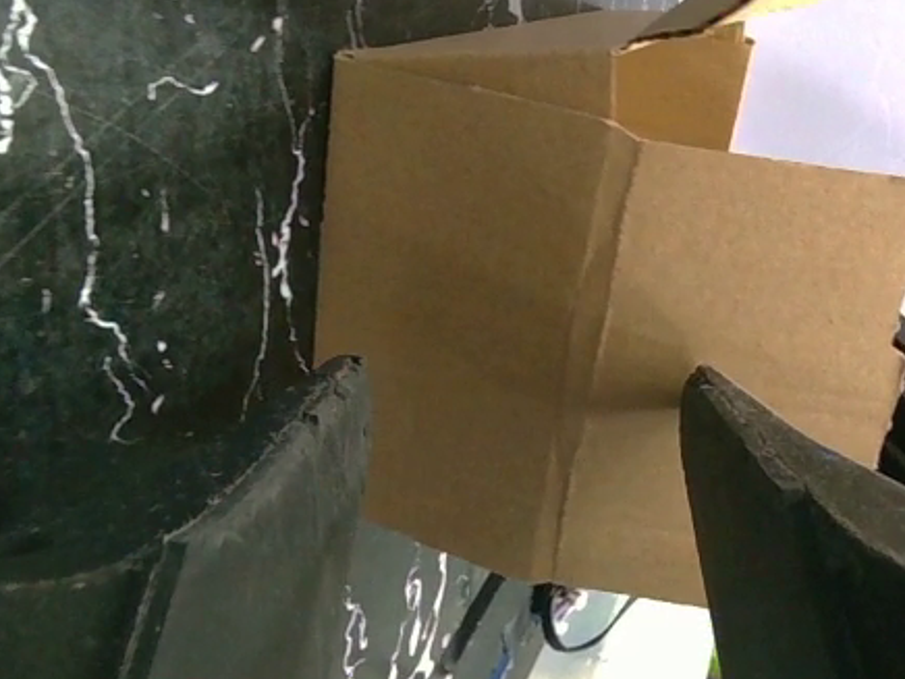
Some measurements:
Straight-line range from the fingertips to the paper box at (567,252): 2 cm.
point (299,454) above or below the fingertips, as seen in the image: Below.
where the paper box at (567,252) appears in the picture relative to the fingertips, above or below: Above.
